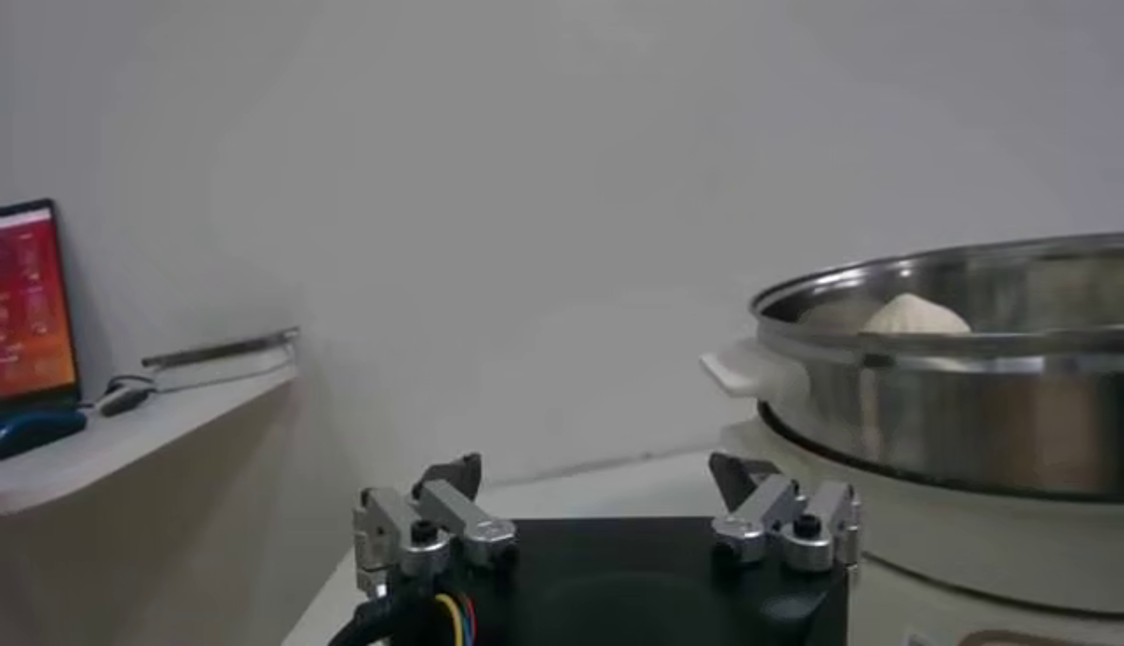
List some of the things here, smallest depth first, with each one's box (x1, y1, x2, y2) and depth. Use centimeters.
metal steamer pot: [702, 233, 1124, 502], 22.9 cm
white electric cooker: [725, 418, 1124, 646], 26.8 cm
white steamed bun: [862, 293, 971, 334], 36.5 cm
blue computer mouse: [0, 411, 86, 460], 47.0 cm
laptop: [0, 198, 81, 416], 68.6 cm

